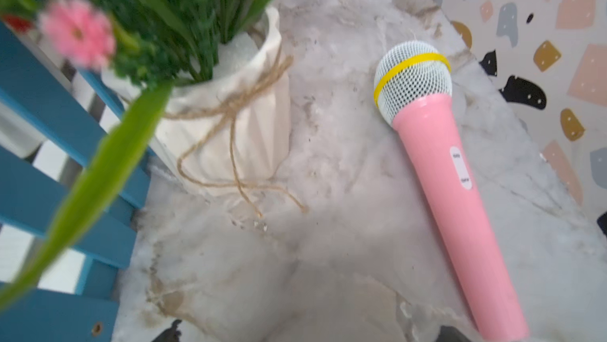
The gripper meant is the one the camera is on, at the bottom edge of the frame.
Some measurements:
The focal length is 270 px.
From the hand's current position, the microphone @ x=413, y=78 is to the right.
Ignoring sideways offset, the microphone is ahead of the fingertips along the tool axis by 4.5 inches.
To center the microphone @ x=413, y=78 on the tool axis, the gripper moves 2.4 inches to the right and 2.8 inches up.
